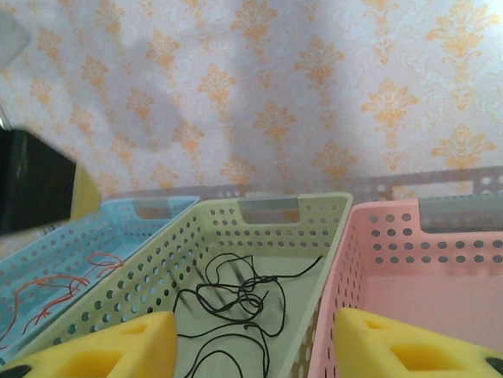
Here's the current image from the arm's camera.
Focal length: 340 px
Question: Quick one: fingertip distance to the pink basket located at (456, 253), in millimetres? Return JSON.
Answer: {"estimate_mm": 295}

